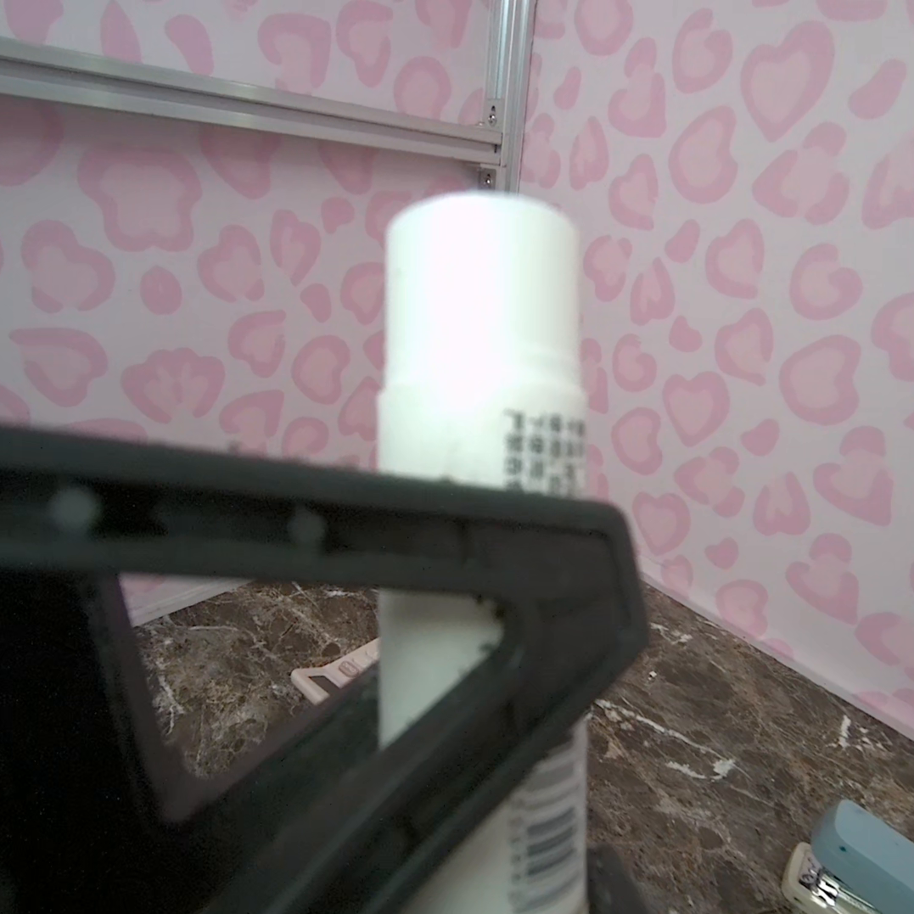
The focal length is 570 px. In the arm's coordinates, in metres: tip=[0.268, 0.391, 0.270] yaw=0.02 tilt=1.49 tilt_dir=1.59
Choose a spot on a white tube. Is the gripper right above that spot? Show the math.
White tube: pixel (481, 308)
Where the gripper would land: (490, 837)
Error right in the image ≈ -0.007 m
Error up in the image ≈ 0.007 m
Image right, in the arm's axes = (cos(yaw), sin(yaw)) = (cos(0.02), sin(0.02)) = (1.000, 0.020)
Image up, in the arm's axes = (-sin(yaw), cos(yaw)) = (-0.020, 1.000)
Move = error right × image right + error up × image up = -0.007 × (1.000, 0.020) + 0.007 × (-0.020, 1.000) = (-0.007, 0.007) m
New position = tip + move = (0.268, 0.391) + (-0.007, 0.007) = (0.261, 0.398) m
Length of the move = √((-0.007)² + 0.007²) = 0.010 m
Lined up (within 0.02 m)? 0.010 < 0.02, so yes
